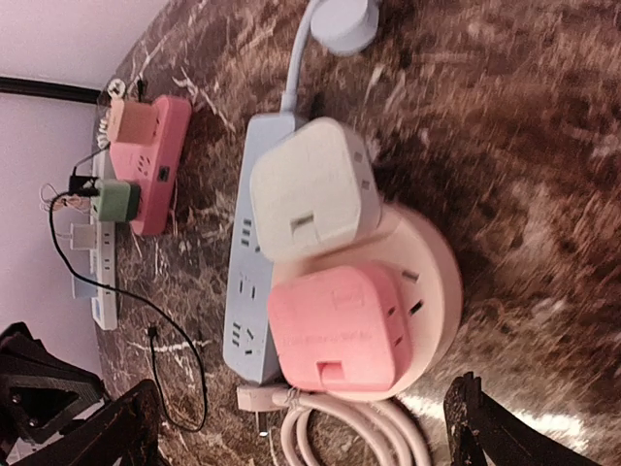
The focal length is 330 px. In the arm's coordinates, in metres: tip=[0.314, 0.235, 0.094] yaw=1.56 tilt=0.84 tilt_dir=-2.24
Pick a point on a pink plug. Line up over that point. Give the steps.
Pink plug: at (337, 319)
Where the gripper would land: (370, 365)
Gap right in the image ≈ -0.016 m
Gap up in the image ≈ 0.018 m
Image right, in the arm's axes = (cos(yaw), sin(yaw)) = (cos(1.56), sin(1.56)) = (0.011, 1.000)
Image up, in the arm's axes = (-sin(yaw), cos(yaw)) = (-1.000, 0.011)
Move = gap right × image right + gap up × image up = -0.016 × (0.011, 1.000) + 0.018 × (-1.000, 0.011) = (-0.018, -0.016) m
Goal = tip + move = (0.314, 0.235) + (-0.018, -0.016) = (0.296, 0.219) m
Distance to move = √((-0.018)² + (-0.016)²) = 0.024 m
Lined up before moving (within 0.02 m)? 0.024 ≥ 0.02, so no
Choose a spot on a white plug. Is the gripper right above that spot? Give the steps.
White plug: at (313, 189)
Where the gripper would land: (370, 365)
Gap right in the image ≈ -0.029 m
Gap up in the image ≈ 0.073 m
Image right, in the arm's axes = (cos(yaw), sin(yaw)) = (cos(1.56), sin(1.56)) = (0.011, 1.000)
Image up, in the arm's axes = (-sin(yaw), cos(yaw)) = (-1.000, 0.011)
Move = gap right × image right + gap up × image up = -0.029 × (0.011, 1.000) + 0.073 × (-1.000, 0.011) = (-0.073, -0.028) m
Goal = tip + move = (0.314, 0.235) + (-0.073, -0.028) = (0.241, 0.207) m
Distance to move = √((-0.073)² + (-0.028)²) = 0.078 m
Lined up (within 0.02 m)? 0.078 ≥ 0.02, so no
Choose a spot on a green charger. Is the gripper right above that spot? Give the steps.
Green charger: at (117, 203)
Where the gripper would land: (370, 365)
Gap right in the image ≈ -0.278 m
Gap up in the image ≈ 0.090 m
Image right, in the arm's axes = (cos(yaw), sin(yaw)) = (cos(1.56), sin(1.56)) = (0.011, 1.000)
Image up, in the arm's axes = (-sin(yaw), cos(yaw)) = (-1.000, 0.011)
Move = gap right × image right + gap up × image up = -0.278 × (0.011, 1.000) + 0.090 × (-1.000, 0.011) = (-0.093, -0.277) m
Goal = tip + move = (0.314, 0.235) + (-0.093, -0.277) = (0.221, -0.042) m
Distance to move = √((-0.093)² + (-0.277)²) = 0.292 m
Lined up (within 0.02 m)? 0.292 ≥ 0.02, so no
